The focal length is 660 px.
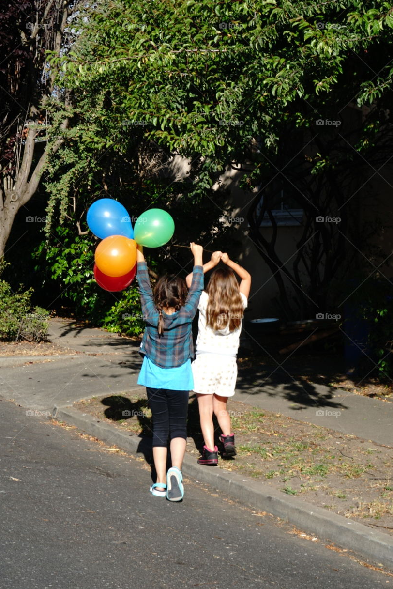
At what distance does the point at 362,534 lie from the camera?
437 centimetres

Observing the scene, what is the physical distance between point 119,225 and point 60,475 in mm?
2193

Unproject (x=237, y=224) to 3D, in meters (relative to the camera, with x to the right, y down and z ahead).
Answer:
(0.86, -1.47, 13.73)

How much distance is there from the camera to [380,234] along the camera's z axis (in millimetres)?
12223

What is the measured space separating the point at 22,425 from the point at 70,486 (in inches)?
83.3

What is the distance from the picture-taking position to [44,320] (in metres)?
11.7

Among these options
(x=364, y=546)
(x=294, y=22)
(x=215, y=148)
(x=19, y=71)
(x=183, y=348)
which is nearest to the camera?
(x=364, y=546)

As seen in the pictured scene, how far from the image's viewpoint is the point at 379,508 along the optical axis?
4804mm

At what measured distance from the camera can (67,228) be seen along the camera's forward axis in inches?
534

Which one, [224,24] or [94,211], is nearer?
[94,211]

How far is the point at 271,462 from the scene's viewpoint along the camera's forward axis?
585 cm

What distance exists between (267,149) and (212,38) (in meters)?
1.83

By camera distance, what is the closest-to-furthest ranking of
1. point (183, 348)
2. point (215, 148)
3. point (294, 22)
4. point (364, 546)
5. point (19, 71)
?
point (364, 546)
point (183, 348)
point (294, 22)
point (215, 148)
point (19, 71)

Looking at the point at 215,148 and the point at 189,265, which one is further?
the point at 189,265

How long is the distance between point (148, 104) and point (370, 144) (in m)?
2.76

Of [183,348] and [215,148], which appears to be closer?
[183,348]

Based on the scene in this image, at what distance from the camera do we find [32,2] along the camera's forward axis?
36.1 ft

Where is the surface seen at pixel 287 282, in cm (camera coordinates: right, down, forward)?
(178, -23, 1291)

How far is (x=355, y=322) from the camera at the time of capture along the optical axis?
29.4ft

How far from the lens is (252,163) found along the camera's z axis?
10.1 m

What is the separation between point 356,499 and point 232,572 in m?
1.49

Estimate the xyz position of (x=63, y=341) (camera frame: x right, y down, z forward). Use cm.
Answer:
(-244, 85, 1203)

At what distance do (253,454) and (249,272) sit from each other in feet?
26.3
